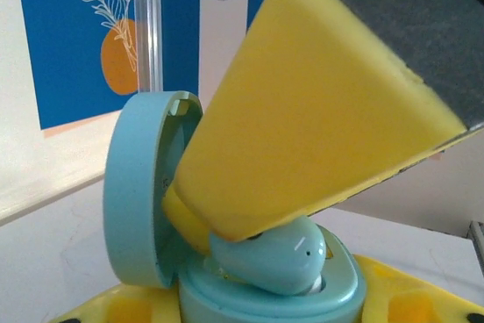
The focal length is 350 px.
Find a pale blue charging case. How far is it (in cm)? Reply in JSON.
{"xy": [275, 314], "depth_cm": 5.7}
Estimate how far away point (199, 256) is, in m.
0.07
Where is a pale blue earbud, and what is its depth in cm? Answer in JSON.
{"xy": [275, 257], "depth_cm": 5.9}
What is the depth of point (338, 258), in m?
0.08
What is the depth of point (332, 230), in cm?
59.3
